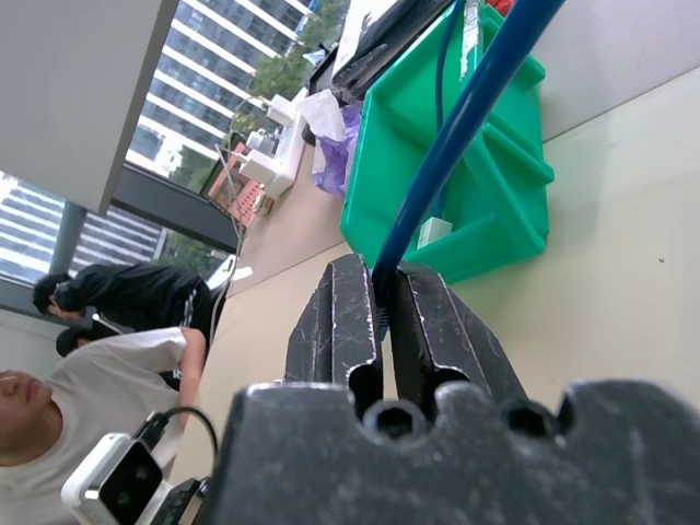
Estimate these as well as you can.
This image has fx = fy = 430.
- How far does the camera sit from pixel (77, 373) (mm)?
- Maybe 1002 mm.
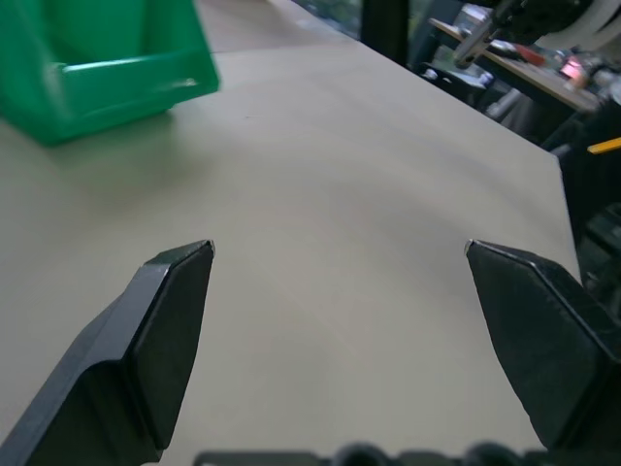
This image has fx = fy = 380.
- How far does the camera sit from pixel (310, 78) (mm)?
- Maybe 426 mm.
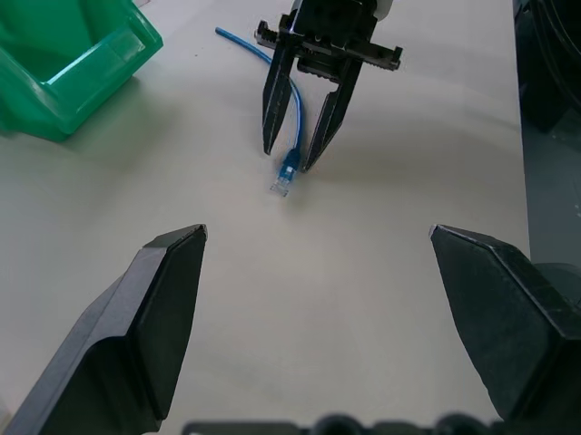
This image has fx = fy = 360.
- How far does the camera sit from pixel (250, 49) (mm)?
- Maybe 334 mm.
